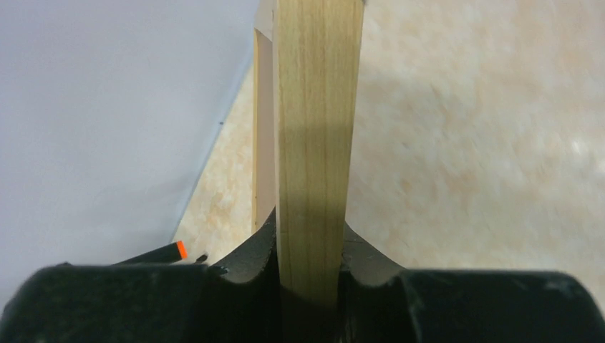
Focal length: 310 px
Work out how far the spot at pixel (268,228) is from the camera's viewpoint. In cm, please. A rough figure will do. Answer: About 11 cm from the camera.
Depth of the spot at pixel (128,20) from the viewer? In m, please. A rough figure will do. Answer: I'd say 0.52 m.
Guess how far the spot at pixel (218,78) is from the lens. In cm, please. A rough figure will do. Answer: It's about 67 cm away.
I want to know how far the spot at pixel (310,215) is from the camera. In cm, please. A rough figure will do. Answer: Roughly 8 cm from the viewpoint.
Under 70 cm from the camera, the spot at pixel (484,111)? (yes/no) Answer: yes
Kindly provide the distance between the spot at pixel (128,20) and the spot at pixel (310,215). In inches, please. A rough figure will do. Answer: Best guess: 23 in.
